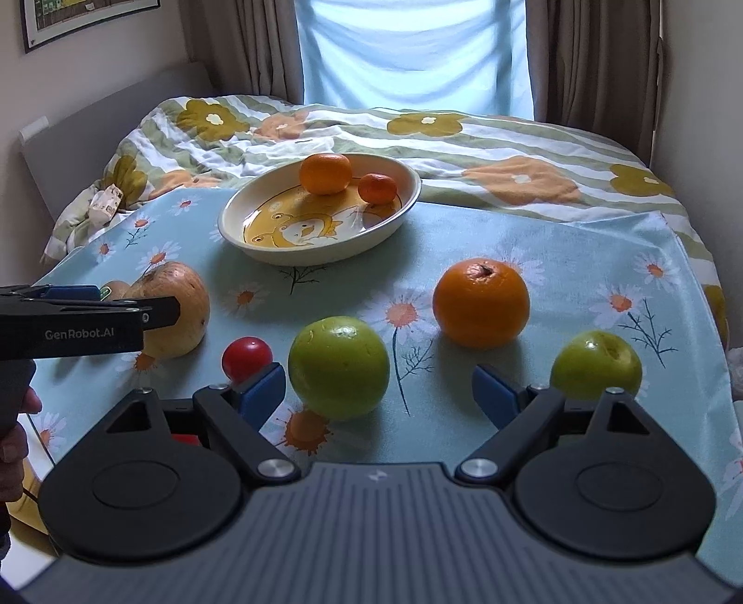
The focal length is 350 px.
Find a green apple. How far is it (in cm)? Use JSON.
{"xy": [338, 365], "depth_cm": 16.1}
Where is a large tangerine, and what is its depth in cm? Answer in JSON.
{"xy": [324, 173], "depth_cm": 34.8}
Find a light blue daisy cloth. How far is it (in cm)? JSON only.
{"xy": [557, 259], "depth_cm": 27.1}
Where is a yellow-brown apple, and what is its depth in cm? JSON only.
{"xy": [179, 308], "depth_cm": 19.3}
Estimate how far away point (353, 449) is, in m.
0.173
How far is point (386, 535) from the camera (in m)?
0.041
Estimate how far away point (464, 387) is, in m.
0.196
